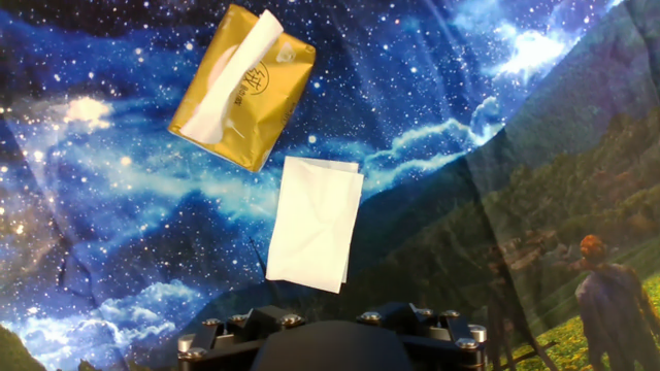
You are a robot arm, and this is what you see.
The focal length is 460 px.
d(pixel x=232, y=96, pixel x=249, y=173) (m): 0.096
d(pixel x=10, y=71, pixel x=367, y=54) (m): 0.361
d(pixel x=581, y=348, pixel x=497, y=353) (m): 0.098
pixel x=232, y=96 observed depth (m): 0.420
depth reading for pixel x=5, y=334 (m): 0.479
